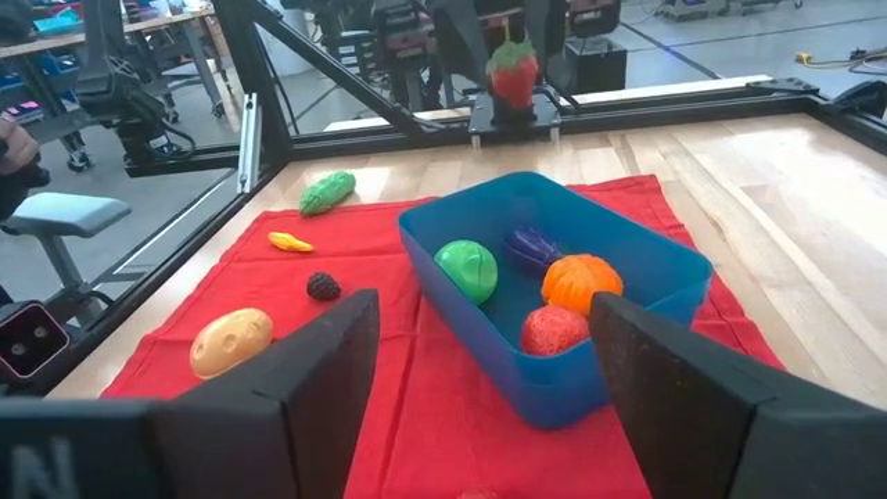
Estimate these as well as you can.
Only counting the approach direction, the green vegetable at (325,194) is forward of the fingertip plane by 41.5 cm.
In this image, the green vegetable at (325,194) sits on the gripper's left.
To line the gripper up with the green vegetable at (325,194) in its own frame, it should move 14.8 cm to the left and 7.0 cm down.
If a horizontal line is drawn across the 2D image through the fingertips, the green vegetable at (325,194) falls above it.
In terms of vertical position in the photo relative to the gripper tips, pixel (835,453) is further down.
